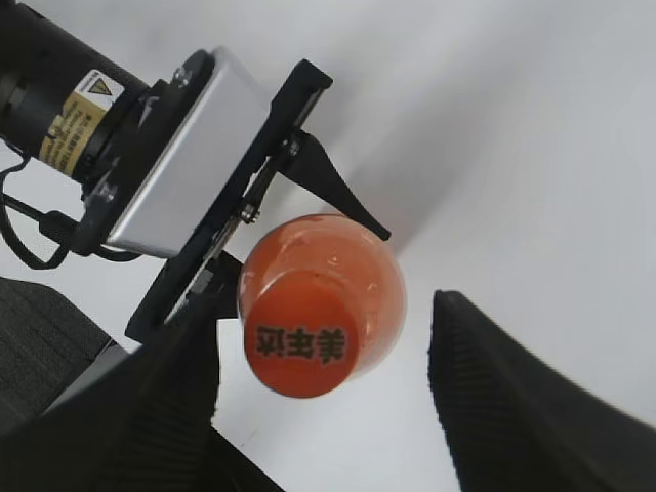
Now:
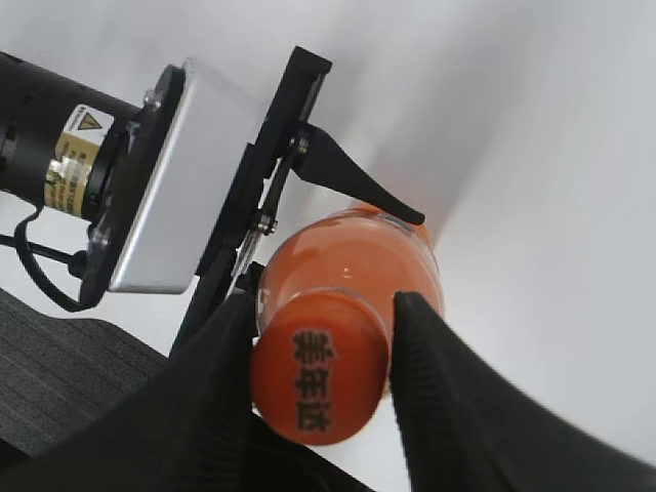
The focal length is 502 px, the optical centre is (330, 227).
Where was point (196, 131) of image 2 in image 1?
[216, 113]
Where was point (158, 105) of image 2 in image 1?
[185, 82]
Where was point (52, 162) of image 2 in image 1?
[57, 118]
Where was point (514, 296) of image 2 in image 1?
hidden
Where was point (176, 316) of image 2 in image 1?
[129, 293]
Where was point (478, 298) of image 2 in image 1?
[422, 320]
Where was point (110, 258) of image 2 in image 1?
[112, 213]
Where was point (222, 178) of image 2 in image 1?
[230, 160]
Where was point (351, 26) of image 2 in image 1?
[349, 49]
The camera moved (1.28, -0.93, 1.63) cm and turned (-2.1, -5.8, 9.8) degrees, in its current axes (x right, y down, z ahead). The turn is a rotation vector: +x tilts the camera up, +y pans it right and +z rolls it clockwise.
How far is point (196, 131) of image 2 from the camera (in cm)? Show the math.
Same point in image 1: (216, 113)
Lens distortion: small
Corrected for the turn = (216, 113) rotated by (2.1, 5.8, -9.8) degrees = (249, 113)
Shift in x = 249 - 196 = 53 px
Pixels from centre = 249 - 330 = -81 px
Depth = (focal length * move right - pixels from centre * move ahead) / shift = (502 * 1.28 - (-81) * 1.63) / 53 = (642.56 - (-132.03)) / 53 = 774.59 / 53 = 14.6 cm
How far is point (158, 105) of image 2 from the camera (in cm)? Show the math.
Same point in image 1: (185, 82)
Lens distortion: small
Corrected for the turn = (185, 82) rotated by (2.1, 5.8, -9.8) degrees = (214, 88)
Shift in x = 214 - 158 = 56 px
Pixels from centre = 214 - 330 = -116 px
Depth = (focal length * move right - pixels from centre * move ahead) / shift = (502 * 1.28 - (-116) * 1.63) / 56 = (642.56 - (-189.08)) / 56 = 831.64 / 56 = 14.9 cm
